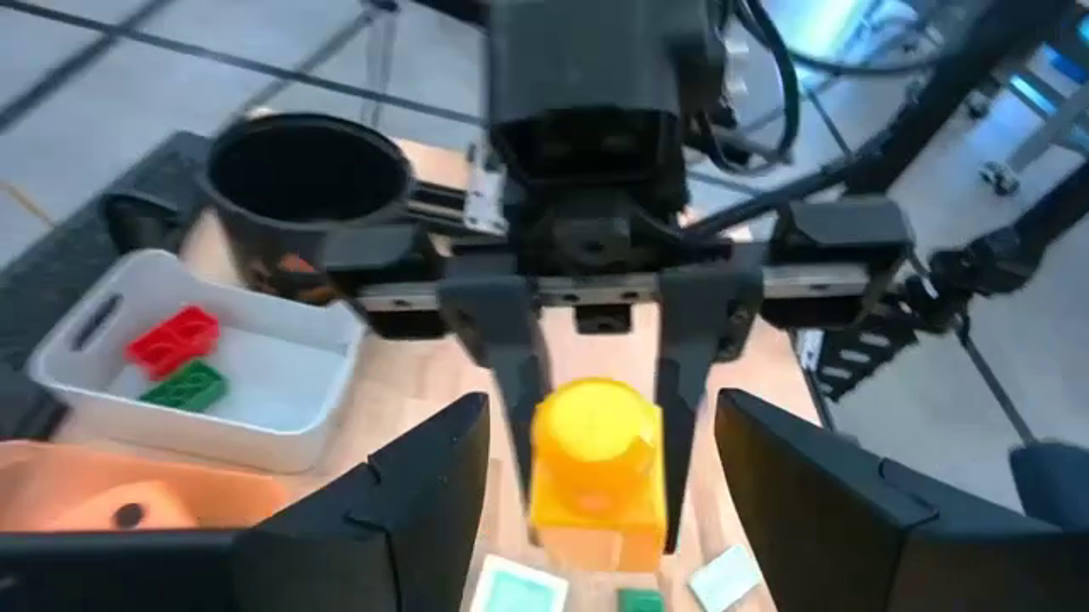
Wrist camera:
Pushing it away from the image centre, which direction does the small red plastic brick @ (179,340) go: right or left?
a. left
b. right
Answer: a
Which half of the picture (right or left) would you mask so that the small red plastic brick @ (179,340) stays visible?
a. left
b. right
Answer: b
